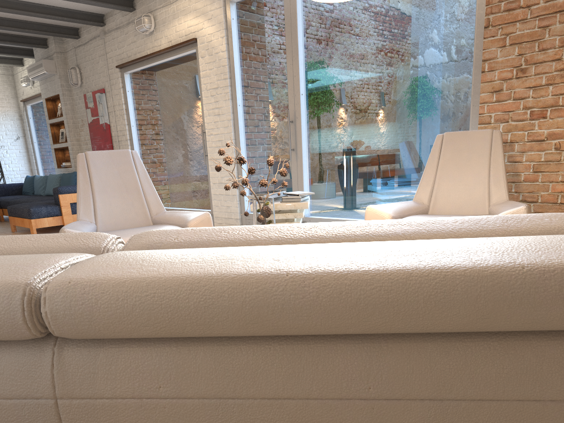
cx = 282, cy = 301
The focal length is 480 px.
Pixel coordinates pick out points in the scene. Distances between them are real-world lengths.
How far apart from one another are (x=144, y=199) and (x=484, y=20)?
2.89 m

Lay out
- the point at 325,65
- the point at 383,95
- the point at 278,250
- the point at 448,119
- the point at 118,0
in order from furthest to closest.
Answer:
the point at 118,0 → the point at 325,65 → the point at 383,95 → the point at 448,119 → the point at 278,250

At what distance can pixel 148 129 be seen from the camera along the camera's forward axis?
7201 millimetres

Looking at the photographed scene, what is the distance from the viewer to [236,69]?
18.2 ft

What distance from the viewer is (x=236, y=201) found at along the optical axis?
19.8 feet

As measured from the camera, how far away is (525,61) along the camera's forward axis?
3418mm

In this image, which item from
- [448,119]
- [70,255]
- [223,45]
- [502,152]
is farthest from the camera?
[223,45]

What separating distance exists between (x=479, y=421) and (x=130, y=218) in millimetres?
3489

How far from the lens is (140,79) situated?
7033 millimetres

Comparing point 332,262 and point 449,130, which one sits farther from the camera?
point 449,130

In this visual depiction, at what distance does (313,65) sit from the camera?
4.83 meters

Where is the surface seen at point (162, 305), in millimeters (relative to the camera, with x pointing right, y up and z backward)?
(-157, -6, -634)

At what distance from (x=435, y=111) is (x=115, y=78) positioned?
5.35 m

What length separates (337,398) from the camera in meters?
0.66

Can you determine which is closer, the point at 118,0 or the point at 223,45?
the point at 223,45

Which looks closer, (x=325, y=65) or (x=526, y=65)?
(x=526, y=65)

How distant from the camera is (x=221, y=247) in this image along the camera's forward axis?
79 centimetres

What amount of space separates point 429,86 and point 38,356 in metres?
4.16

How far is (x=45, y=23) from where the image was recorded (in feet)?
24.3

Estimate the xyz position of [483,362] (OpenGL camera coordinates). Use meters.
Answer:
(0.27, -0.08, -0.64)

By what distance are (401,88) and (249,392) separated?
4.22m

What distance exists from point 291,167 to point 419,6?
1933 mm

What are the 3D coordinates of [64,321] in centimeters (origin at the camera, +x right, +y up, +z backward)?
(-30, -3, -65)
